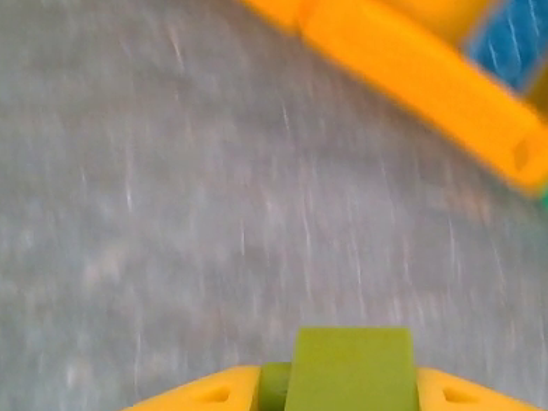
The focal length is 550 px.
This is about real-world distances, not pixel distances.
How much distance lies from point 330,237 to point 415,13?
4.50 inches

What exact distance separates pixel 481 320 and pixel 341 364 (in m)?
0.18

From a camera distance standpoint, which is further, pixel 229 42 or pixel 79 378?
pixel 229 42

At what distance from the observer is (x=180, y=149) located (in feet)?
0.80

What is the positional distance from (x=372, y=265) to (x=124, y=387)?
115mm

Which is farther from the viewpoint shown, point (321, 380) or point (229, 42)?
point (229, 42)

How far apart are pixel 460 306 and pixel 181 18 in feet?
0.59

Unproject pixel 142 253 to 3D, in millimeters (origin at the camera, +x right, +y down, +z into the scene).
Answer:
(-55, 20, 239)

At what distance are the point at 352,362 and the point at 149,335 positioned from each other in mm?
166

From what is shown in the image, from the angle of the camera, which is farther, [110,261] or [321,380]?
[110,261]

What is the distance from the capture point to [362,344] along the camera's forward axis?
0.09 meters

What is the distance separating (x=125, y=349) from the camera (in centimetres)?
23.4

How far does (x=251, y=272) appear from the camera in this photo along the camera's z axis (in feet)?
0.79

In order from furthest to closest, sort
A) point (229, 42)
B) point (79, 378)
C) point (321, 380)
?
point (229, 42)
point (79, 378)
point (321, 380)

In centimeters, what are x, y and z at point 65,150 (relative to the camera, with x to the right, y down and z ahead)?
(-8.8, -2.3, 24.3)

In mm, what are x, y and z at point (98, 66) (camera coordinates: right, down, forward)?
(-76, -61, 248)

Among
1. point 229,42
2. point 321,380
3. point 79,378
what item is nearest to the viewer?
point 321,380

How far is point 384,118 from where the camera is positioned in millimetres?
252

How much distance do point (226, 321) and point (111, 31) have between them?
137 mm

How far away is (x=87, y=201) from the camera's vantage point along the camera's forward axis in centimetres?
24.0

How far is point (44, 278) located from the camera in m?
0.24

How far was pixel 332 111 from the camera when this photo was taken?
0.25 m

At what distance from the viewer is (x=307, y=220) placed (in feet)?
0.80
